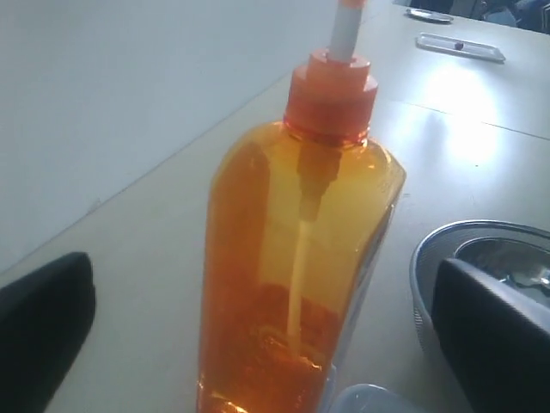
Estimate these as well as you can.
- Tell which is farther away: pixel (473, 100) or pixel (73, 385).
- Pixel (473, 100).
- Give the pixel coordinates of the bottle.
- (292, 258)
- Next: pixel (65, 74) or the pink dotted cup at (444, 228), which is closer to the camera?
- Not in the image.
